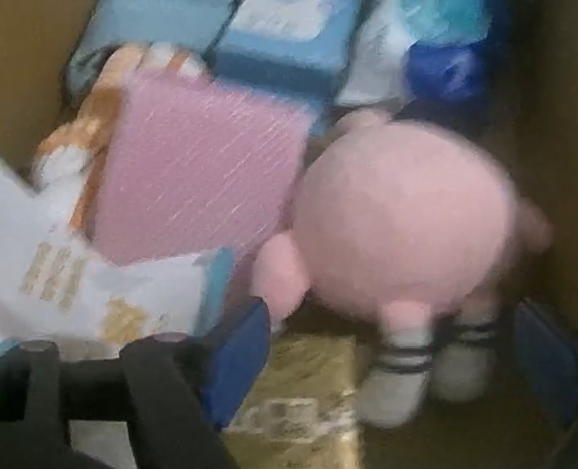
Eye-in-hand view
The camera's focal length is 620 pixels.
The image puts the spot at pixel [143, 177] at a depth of 258 mm.
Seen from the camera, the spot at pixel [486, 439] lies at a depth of 234 mm.
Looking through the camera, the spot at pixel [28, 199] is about 211 mm away.
